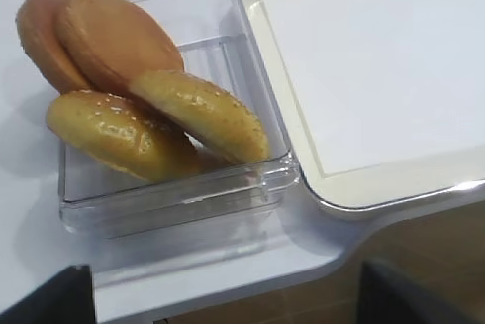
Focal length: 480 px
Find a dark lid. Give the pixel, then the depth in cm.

Dark lid not visible.

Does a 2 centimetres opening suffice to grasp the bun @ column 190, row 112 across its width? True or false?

False.

